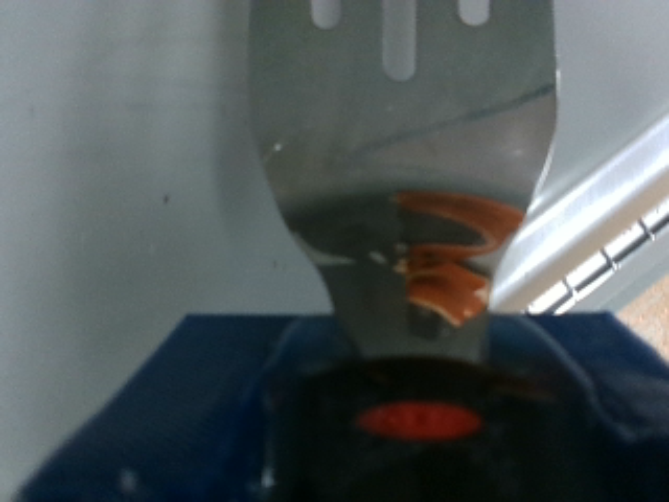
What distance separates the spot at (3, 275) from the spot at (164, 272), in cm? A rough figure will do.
About 4 cm apart.
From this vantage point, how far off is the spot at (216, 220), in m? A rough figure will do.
Close to 0.14 m.
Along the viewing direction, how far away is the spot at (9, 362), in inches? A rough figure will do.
The spot at (9, 362) sits about 6 in away.
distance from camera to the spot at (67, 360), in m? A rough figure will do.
Roughly 0.14 m from the viewpoint.
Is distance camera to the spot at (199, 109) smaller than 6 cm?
No
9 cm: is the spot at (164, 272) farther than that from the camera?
Yes
